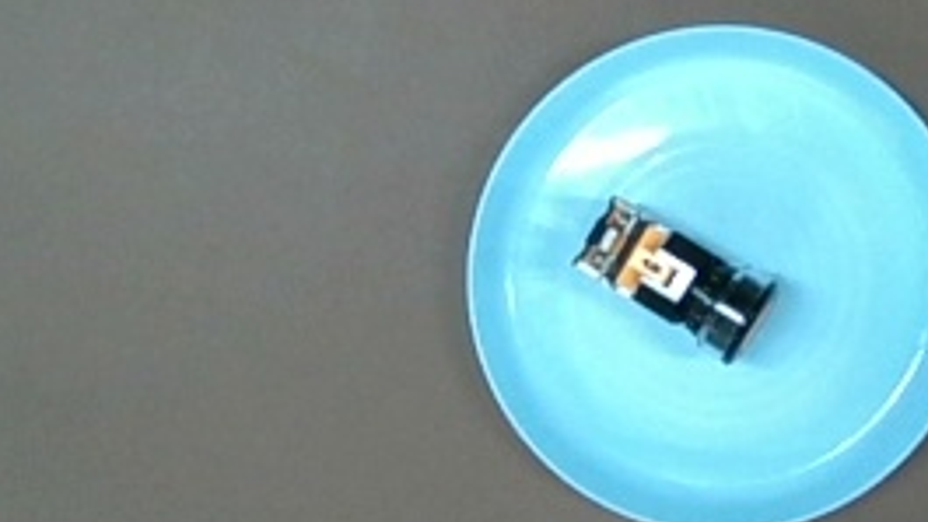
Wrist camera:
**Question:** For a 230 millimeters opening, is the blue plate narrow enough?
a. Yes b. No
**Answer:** a

